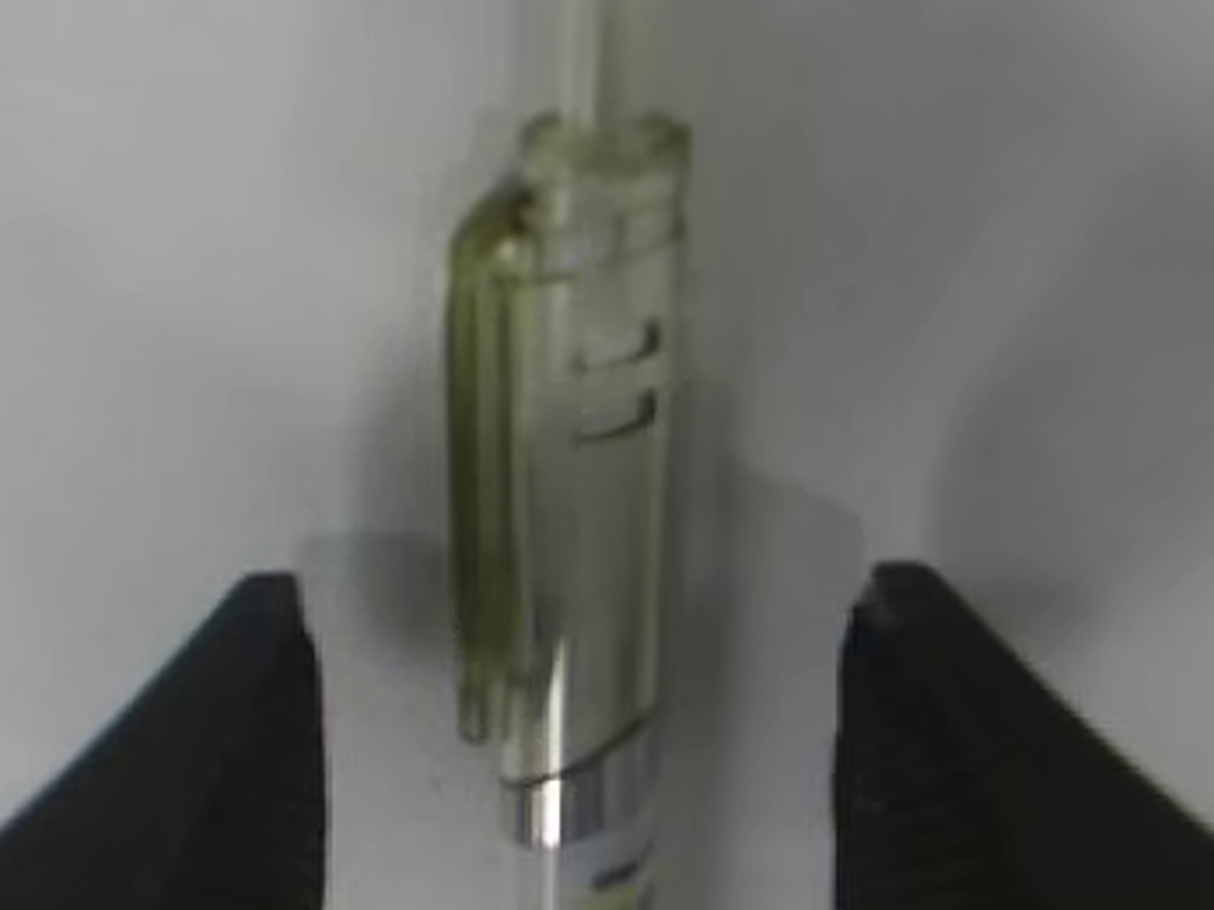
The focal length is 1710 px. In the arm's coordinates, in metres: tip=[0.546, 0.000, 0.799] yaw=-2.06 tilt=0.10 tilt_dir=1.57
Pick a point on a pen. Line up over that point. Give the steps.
Pen: at (582, 642)
Going straight down, the gripper lands at: (571, 620)
Offset right in the picture ≈ 0.002 m
Offset up in the picture ≈ 0.003 m
Picture right, in the arm's axes = (cos(yaw), sin(yaw)) = (cos(-2.06), sin(-2.06)) = (-0.470, -0.883)
Picture up, in the arm's axes = (-sin(yaw), cos(yaw)) = (0.883, -0.470)
Move = offset right · picture right + offset up · picture up = 0.002 · (-0.470, -0.883) + 0.003 · (0.883, -0.470) = (0.002, -0.003) m
New position = tip + move = (0.546, 0.000) + (0.002, -0.003) = (0.548, -0.003) m
Length of the move = √(0.002² + (-0.003)²) = 0.004 m
Lined up already (within 0.02 m)? 0.004 < 0.02, so yes
